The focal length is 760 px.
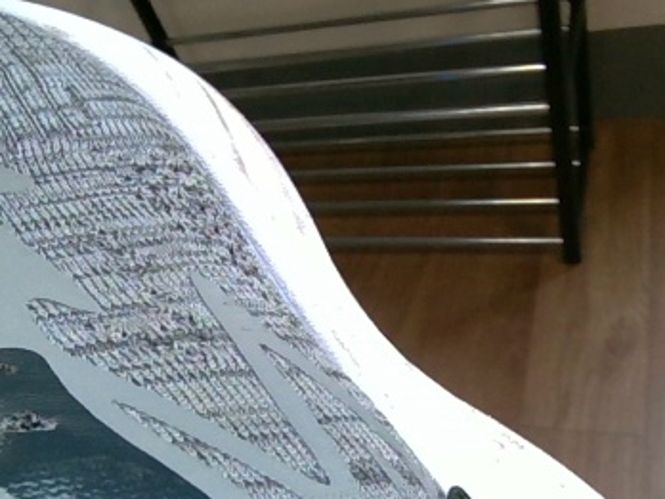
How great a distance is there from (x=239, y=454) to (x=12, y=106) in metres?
0.09

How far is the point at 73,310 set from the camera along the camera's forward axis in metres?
0.10

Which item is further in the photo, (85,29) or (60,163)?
(85,29)

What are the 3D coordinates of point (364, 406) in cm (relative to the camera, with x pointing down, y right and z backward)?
(2.0, 0.4, -9.4)

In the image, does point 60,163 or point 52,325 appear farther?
point 60,163

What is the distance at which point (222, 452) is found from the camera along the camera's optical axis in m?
0.08

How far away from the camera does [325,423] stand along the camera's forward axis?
87 millimetres

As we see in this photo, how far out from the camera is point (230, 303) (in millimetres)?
105

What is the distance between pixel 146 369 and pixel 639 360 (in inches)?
26.51

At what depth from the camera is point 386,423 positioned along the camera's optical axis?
95 mm

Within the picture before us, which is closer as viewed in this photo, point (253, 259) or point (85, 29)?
point (253, 259)

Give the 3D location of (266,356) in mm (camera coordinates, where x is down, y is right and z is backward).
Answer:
(14, -8, -95)

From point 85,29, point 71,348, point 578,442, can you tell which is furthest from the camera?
point 578,442

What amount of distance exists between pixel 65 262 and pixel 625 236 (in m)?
0.77

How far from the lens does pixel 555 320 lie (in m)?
0.74

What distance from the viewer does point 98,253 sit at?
0.353 feet

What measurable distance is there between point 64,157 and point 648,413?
625 mm

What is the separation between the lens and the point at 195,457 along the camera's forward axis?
0.243 feet

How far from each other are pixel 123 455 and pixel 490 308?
729 millimetres

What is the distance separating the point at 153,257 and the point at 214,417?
0.04 m

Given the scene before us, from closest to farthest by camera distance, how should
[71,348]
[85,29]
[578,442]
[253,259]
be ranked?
[71,348]
[253,259]
[85,29]
[578,442]

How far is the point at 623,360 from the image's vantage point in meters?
0.69

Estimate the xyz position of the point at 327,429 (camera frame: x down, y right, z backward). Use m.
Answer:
(0.021, -0.001, -0.086)
